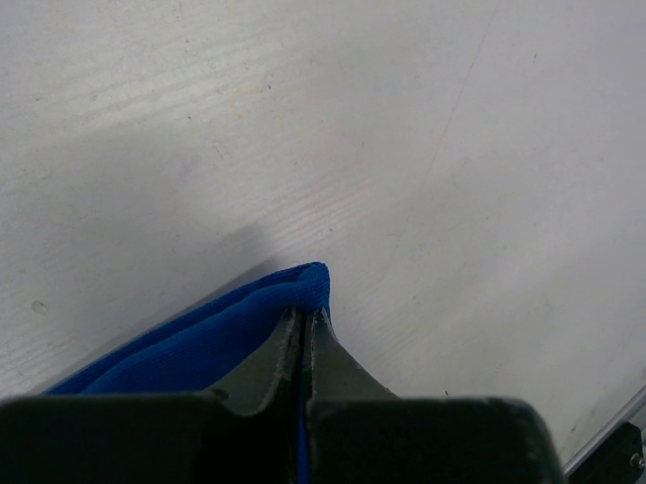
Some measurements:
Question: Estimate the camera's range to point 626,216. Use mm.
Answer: 298 mm

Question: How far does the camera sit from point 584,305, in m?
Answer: 0.299 m

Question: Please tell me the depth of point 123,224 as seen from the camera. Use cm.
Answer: 15.1 cm

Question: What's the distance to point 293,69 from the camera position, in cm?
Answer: 16.6 cm

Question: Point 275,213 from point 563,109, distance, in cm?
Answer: 19.6 cm

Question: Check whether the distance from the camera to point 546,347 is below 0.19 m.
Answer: Nope

